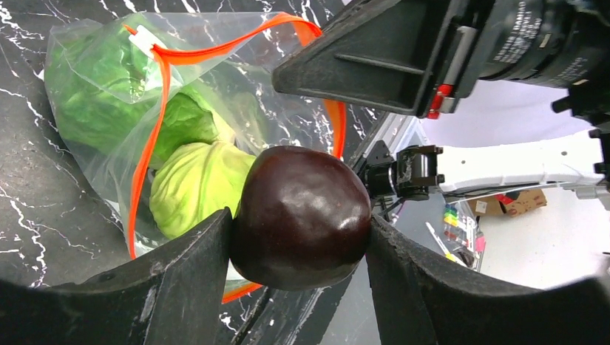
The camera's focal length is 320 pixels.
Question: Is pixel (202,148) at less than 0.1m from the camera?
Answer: No

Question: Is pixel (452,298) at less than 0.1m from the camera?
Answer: Yes

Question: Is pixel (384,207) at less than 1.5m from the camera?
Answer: Yes

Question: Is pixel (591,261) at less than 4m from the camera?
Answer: Yes

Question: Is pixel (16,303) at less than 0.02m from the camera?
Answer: No

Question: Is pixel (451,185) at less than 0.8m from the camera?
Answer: Yes

